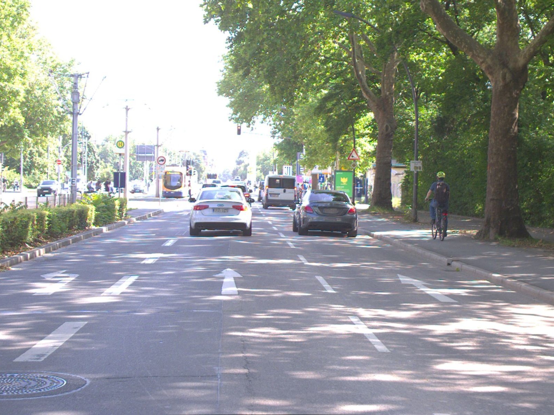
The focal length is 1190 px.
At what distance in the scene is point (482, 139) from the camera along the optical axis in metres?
47.8

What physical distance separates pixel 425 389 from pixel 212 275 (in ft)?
33.5

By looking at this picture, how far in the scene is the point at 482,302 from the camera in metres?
16.0

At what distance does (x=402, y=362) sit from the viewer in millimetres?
10145

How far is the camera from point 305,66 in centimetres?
6356

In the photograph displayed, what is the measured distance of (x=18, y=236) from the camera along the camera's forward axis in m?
24.5

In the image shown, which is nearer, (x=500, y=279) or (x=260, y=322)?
(x=260, y=322)

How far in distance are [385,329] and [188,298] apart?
3.34 meters

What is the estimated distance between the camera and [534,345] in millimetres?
11729

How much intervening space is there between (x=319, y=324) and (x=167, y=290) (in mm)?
4108

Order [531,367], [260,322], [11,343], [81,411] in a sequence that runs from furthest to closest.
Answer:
[260,322], [11,343], [531,367], [81,411]

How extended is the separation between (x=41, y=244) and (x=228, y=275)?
8.54 m

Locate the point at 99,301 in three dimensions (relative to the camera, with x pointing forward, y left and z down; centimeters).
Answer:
(1470, 221, 117)

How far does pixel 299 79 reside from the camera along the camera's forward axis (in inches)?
2330

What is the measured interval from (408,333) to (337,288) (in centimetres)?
488

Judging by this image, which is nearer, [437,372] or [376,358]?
[437,372]

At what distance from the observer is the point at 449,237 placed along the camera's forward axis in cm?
3155

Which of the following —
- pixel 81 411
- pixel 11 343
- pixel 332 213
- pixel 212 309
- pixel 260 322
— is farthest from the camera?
pixel 332 213

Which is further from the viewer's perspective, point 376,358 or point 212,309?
point 212,309

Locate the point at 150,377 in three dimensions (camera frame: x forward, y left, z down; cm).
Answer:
(892, 95, 127)

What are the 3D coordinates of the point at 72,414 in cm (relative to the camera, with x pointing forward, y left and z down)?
(764, 132, 133)

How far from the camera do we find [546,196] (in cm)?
4162

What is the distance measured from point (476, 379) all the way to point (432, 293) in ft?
24.4
